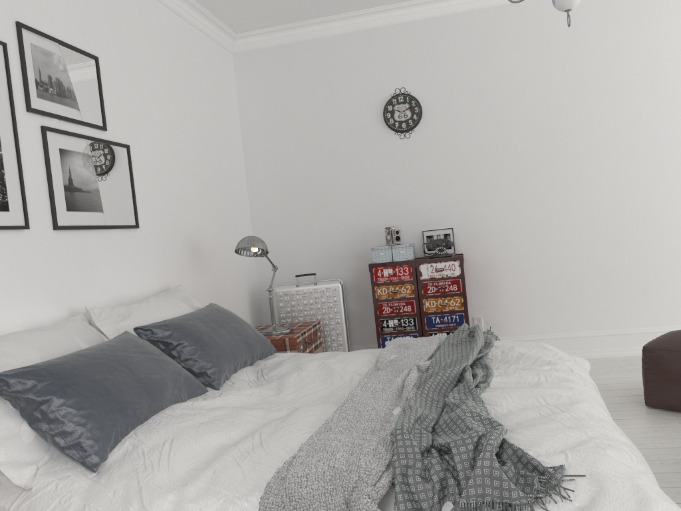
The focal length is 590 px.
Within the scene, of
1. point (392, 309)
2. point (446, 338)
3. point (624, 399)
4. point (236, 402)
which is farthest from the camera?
point (392, 309)

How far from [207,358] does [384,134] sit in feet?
9.43

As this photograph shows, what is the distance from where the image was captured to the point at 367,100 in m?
5.00

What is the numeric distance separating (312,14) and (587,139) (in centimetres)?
244

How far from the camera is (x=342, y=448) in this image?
1704 millimetres

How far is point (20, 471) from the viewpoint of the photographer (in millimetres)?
1779

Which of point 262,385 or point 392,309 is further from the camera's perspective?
point 392,309

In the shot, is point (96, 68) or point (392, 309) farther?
point (392, 309)

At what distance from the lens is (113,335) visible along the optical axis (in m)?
2.77

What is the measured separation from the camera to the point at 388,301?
4.78 m

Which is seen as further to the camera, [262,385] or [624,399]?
[624,399]

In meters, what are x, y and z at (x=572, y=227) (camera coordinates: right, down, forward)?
(1.85, -0.23, 4.72)

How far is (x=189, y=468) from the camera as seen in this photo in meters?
1.86

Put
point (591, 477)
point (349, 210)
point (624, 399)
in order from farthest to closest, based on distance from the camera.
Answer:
point (349, 210), point (624, 399), point (591, 477)

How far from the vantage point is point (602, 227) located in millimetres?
4673

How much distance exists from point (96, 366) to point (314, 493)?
103cm

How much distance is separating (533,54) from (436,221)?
1.53 m

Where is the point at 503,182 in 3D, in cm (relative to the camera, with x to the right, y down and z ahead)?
(133, -59, 481)

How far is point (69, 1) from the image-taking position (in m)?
3.04

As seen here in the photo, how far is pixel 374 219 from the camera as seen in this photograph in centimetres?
505

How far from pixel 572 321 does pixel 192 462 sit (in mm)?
3714

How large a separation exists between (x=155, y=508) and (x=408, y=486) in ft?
2.38

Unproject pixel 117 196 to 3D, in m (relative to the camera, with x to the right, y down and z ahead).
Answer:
(-1.24, -0.33, 3.27)
